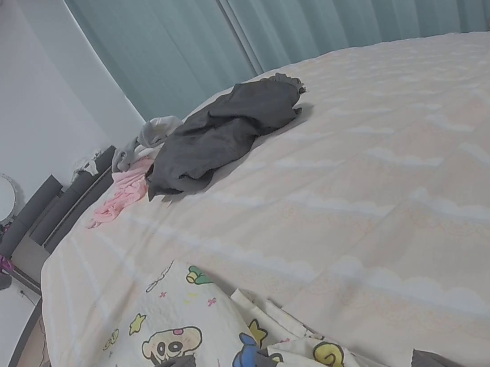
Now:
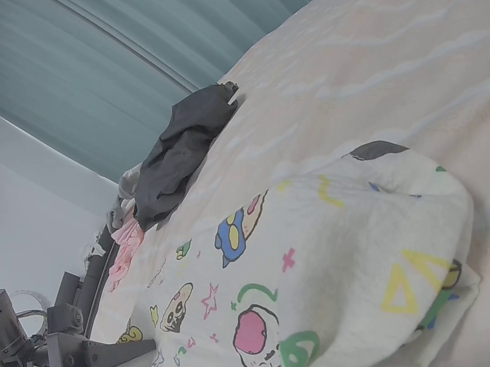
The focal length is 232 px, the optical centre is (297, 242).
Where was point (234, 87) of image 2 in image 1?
[301, 89]
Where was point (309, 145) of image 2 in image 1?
[384, 248]
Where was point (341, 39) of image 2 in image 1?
[446, 122]
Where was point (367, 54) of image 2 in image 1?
[473, 170]
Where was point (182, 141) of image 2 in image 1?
[230, 127]
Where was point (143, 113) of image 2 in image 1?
[195, 59]
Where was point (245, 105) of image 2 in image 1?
[310, 123]
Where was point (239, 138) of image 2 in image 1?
[295, 162]
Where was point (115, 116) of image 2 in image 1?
[167, 49]
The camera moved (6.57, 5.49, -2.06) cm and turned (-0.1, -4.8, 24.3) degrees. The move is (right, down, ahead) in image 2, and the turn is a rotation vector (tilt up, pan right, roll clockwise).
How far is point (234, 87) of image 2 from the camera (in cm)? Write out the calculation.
Match in image 1: (301, 89)
Lens distortion: too large to triangulate
Depth by eye ≈ 57.6 cm
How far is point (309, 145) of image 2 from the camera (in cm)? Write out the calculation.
Match in image 1: (384, 248)
Lens distortion: too large to triangulate
Depth by eye ≈ 18.5 cm
